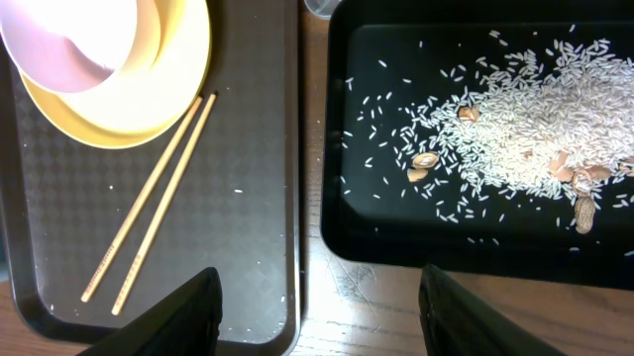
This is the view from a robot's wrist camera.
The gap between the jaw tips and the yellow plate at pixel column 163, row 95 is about 249 mm.
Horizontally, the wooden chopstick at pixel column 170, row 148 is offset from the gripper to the left.
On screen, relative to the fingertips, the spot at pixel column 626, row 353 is lower.
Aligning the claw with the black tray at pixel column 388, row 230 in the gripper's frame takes 61 mm right and 80 mm down.
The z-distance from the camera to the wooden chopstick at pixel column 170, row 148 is 287 mm.
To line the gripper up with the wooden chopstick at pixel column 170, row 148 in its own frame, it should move 129 mm left and 25 mm down.
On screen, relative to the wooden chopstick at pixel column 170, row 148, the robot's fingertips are lower.
